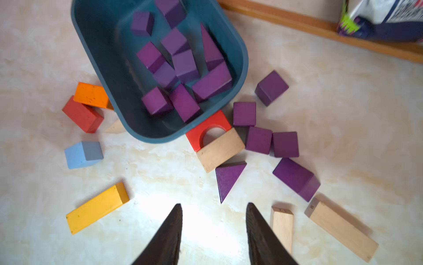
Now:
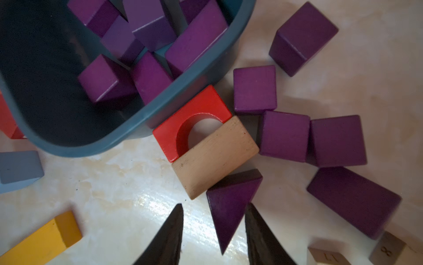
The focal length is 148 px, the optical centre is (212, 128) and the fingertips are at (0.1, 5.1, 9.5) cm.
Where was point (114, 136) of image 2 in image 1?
[173, 136]
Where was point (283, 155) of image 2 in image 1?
[257, 150]
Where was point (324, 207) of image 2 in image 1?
[282, 183]
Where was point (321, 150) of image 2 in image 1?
[277, 149]
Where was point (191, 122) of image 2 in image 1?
[207, 129]
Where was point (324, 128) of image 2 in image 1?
[279, 137]
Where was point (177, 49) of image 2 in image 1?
[200, 85]
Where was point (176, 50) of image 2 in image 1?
[199, 85]
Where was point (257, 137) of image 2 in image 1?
[245, 139]
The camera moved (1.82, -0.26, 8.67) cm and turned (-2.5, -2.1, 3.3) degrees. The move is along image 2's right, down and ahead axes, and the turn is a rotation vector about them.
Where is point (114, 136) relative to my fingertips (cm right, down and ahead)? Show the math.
In image 1: (173, 136)
Lens distortion: small
Corrected for the turn = (173, 136) rotated by (2.5, 2.1, -3.3) degrees = (179, 132)
Shift in x = 179 - 114 = 65 px
Pixels from centre = 179 - 212 = -33 px
Depth = (focal length * move right - pixels from centre * move ahead) / shift = (148 * 1.82 - (-33) * 8.67) / 65 = (269.36 - (-286.11)) / 65 = 555.47 / 65 = 8.5 cm
Right of the camera = (x - centre x) * depth / focal length = (114 - 212) * 8.5 / 148 = -5.6 cm
Down from the camera = (y - centre y) * depth / focal length = (136 - 128) * 8.5 / 148 = 0.5 cm
Offset = (right, down, depth) - fingertips = (-5.6, 0.5, 8.5) - (0.1, 5.1, 9.5) = (-5.7, -4.6, -1.0) cm
Between the fingers? no
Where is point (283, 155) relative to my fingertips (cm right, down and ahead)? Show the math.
In image 1: (257, 150)
Lens distortion: small
Corrected for the turn = (257, 150) rotated by (2.5, 2.1, -3.3) degrees = (264, 141)
Shift in x = 264 - 283 = -19 px
Pixels from centre = 264 - 212 = 52 px
Depth = (focal length * move right - pixels from centre * move ahead) / shift = (148 * 1.82 - 52 * 8.67) / (-19) = (269.36 - 450.84) / (-19) = -181.48 / (-19) = 9.6 cm
Right of the camera = (x - centre x) * depth / focal length = (283 - 212) * 9.6 / 148 = 4.6 cm
Down from the camera = (y - centre y) * depth / focal length = (155 - 128) * 9.6 / 148 = 1.8 cm
Offset = (right, down, depth) - fingertips = (4.6, 1.8, 9.6) - (0.1, 5.1, 9.5) = (4.5, -3.3, 0.1) cm
Between the fingers? no
